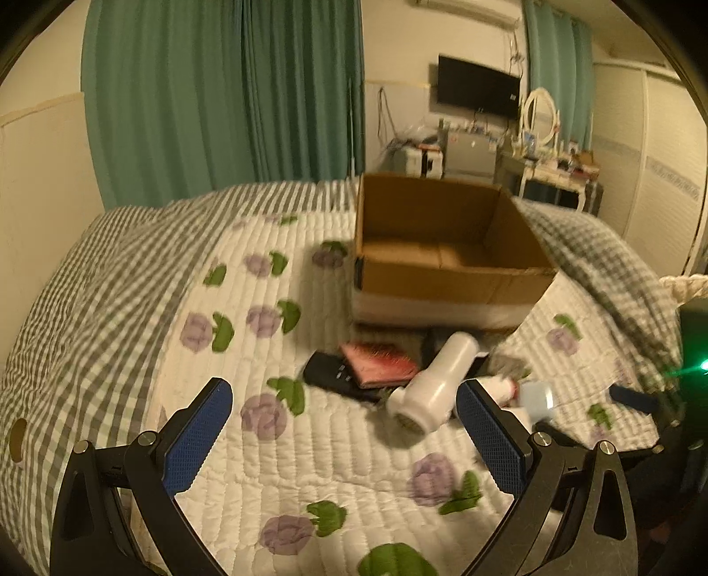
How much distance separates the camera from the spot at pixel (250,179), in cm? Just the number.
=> 198.1
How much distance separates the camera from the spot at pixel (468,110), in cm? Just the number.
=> 161.5
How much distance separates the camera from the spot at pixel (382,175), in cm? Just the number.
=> 34.5
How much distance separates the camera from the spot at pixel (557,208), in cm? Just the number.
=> 48.4
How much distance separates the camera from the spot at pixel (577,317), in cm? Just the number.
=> 28.3
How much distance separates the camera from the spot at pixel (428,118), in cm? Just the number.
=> 171.4
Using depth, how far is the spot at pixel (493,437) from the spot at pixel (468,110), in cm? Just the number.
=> 241.5
